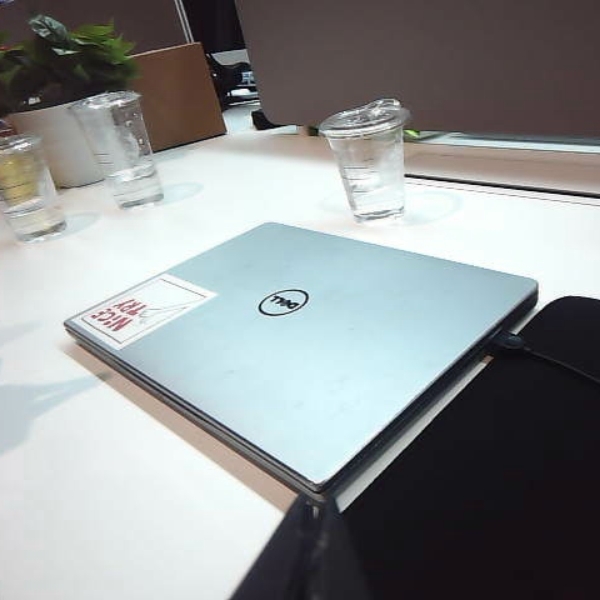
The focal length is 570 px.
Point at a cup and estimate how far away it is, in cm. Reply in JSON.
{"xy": [365, 134], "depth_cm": 55.4}
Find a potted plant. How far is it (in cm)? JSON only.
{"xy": [26, 81], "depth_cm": 90.0}
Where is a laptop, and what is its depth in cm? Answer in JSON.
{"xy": [301, 343], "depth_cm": 38.8}
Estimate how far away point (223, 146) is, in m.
1.077
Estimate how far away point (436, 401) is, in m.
0.334
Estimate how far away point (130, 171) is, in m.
0.789
